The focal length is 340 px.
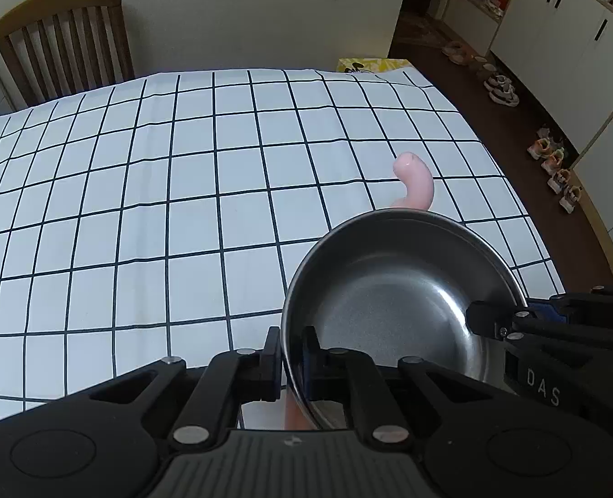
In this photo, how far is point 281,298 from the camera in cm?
21.1

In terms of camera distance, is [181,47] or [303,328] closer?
[303,328]

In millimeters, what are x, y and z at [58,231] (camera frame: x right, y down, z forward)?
(-194, -15, 214)

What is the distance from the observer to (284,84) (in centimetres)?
32.0

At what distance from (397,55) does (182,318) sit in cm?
216.4

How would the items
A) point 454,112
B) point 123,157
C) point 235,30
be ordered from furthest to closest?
point 235,30 > point 454,112 > point 123,157

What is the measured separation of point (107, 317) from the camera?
0.624ft

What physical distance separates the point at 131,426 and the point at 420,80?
42.6 centimetres

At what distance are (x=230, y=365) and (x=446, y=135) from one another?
31.1 centimetres

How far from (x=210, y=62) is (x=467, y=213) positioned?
3.074 feet

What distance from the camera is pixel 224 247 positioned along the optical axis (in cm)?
22.4

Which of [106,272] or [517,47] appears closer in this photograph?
[106,272]

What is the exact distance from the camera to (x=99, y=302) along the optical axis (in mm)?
194

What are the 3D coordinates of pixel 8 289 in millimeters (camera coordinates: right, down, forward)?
(-230, 31, 185)

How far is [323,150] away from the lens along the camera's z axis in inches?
10.91

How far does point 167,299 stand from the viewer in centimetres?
20.2

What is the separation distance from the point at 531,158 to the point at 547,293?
1.707 meters

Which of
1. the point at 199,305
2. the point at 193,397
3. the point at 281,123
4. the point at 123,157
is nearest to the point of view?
the point at 193,397

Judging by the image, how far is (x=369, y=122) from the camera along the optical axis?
0.994 feet

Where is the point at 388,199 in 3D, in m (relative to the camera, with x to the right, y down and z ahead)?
(0.065, -0.039, 0.260)

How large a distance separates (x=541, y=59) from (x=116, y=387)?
7.352 ft

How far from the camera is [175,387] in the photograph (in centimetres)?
8.1

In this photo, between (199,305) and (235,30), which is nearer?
(199,305)
